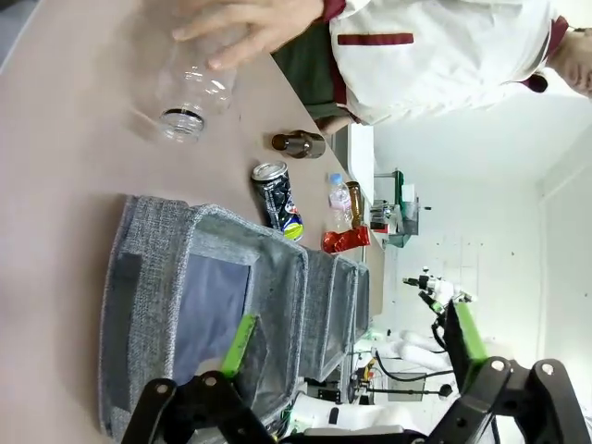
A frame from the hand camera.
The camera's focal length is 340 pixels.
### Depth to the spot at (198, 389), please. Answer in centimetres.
9.5 centimetres

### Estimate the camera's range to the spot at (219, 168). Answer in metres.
0.418 metres

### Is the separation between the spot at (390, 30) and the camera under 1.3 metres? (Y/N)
Y

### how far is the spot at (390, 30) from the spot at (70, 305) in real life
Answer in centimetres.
66.4 centimetres

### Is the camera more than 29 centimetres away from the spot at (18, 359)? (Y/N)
N

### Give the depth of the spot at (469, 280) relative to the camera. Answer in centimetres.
336.4 centimetres

